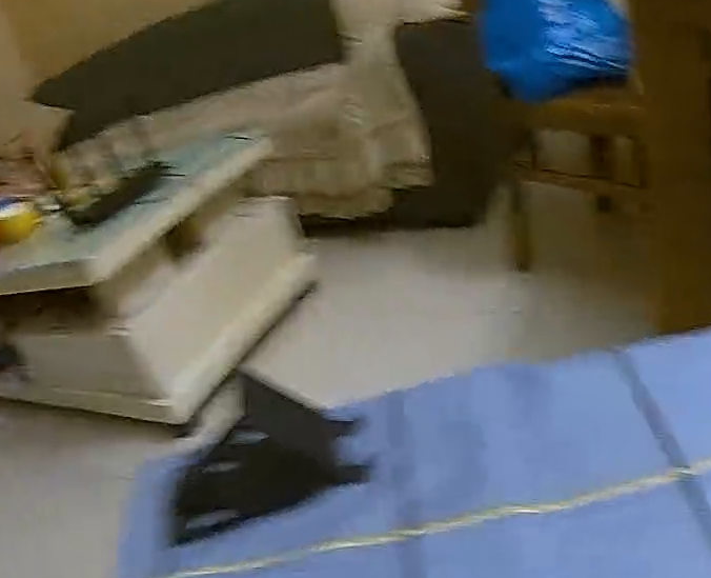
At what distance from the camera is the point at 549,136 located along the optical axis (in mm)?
1886

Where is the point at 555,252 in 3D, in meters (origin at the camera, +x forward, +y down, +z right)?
(1.521, -0.103, 0.481)

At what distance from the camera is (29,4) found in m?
3.007

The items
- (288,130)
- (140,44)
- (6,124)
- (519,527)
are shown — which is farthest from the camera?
(6,124)

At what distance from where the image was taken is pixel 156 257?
132.2cm

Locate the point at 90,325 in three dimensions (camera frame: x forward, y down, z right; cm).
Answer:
(130.0, 5.7, -56.2)

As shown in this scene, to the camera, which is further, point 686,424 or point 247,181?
point 247,181

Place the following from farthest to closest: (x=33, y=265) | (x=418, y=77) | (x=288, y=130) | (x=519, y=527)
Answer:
1. (x=288, y=130)
2. (x=418, y=77)
3. (x=33, y=265)
4. (x=519, y=527)

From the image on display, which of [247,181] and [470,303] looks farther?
[247,181]

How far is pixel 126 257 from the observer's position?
1.188m

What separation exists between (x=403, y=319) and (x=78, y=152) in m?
2.120

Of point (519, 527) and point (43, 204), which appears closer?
point (519, 527)

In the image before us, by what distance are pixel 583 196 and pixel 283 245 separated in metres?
0.845

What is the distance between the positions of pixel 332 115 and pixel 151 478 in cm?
137.8

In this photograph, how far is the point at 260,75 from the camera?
2.435m

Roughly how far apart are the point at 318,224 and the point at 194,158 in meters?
0.587

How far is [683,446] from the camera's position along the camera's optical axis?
34.2 centimetres

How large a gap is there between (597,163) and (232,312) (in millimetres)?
954

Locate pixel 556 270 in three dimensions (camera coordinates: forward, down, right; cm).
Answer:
(145.1, -5.7, 46.2)

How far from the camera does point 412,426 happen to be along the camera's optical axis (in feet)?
1.418

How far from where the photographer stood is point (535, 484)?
354mm

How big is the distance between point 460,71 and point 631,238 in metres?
0.591

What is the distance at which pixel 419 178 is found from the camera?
67.64 inches
